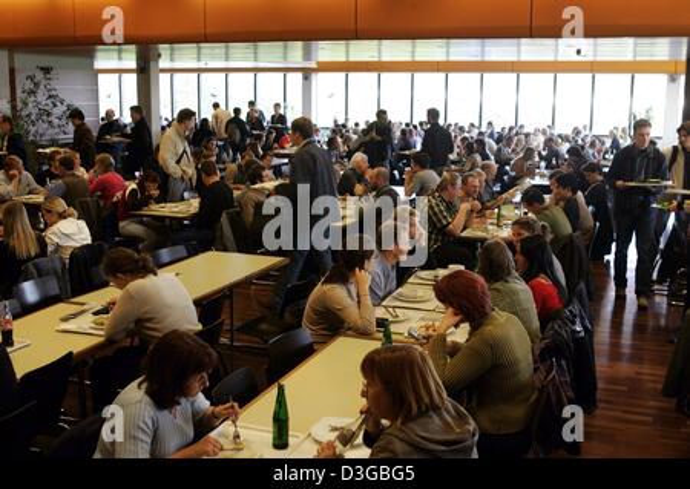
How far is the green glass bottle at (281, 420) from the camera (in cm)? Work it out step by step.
Opposite edges: (281, 382), (280, 450)
True size ≈ 24.2 cm
Apparent size = √((281 − 280)² + (450 − 382)²) = 68 px
Focal length ≈ 810 px
Depth = focal length × true size ÷ apparent size = 810 × 24.2 ÷ 68 = 288.3 cm
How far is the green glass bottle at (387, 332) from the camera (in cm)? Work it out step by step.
Opposite edges: (387, 320), (387, 345)
True size ≈ 12.4 cm
Apparent size = 345 − 320 = 25 px
Depth = focal length × true size ÷ apparent size = 810 × 12.4 ÷ 25 = 401.8 cm
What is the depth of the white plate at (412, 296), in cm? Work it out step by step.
Opposite edges: (392, 295), (431, 296)
True size ≈ 23.9 cm
Apparent size = √((431 − 392)² + (296 − 295)²) = 39 px
Depth = focal length × true size ÷ apparent size = 810 × 23.9 ÷ 39 = 496.4 cm
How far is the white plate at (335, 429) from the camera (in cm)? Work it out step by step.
Opposite edges: (310, 429), (357, 427)
True size ≈ 17.3 cm
Apparent size = √((357 − 310)² + (429 − 427)²) = 47 px
Depth = focal length × true size ÷ apparent size = 810 × 17.3 ÷ 47 = 298.1 cm
